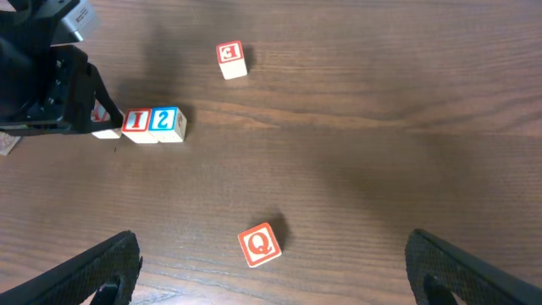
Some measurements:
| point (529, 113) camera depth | 0.295 m |
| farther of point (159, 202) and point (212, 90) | point (212, 90) |
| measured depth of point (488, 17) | 0.349 m |
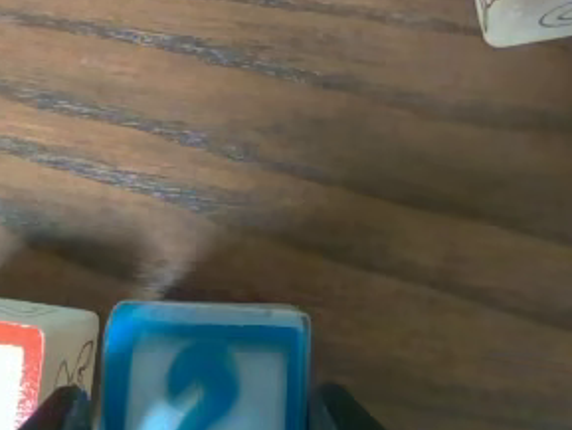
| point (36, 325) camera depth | 0.096 m |
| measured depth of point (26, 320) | 0.100 m |
